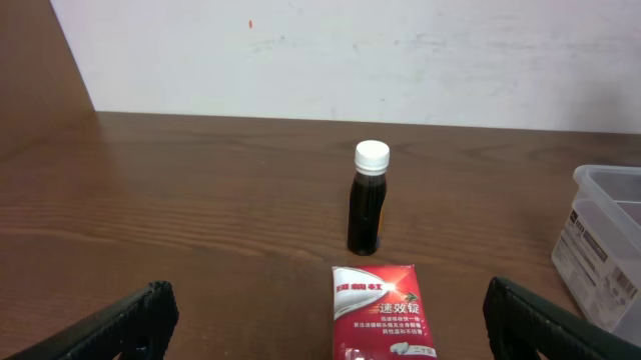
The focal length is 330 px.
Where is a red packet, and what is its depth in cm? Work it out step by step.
Position in the image: (382, 328)
Endpoints: (335, 314), (424, 312)
Span in the image = √((424 − 335)² + (314 − 312)²) = 89 px
Actual span ≈ 6.4 cm
Depth = focal length × actual span ÷ span in the image = 330 × 6.4 ÷ 89 = 23.7 cm
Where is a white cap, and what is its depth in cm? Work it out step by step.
Position in the image: (373, 150)
Endpoints: (372, 140), (372, 175)
Span in the image = 175 − 140 = 35 px
Actual span ≈ 3.2 cm
Depth = focal length × actual span ÷ span in the image = 330 × 3.2 ÷ 35 = 30.2 cm
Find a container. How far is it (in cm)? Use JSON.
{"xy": [597, 249], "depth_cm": 24.7}
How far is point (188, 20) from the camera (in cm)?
54.7
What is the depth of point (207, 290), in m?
0.297
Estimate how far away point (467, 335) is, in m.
0.259
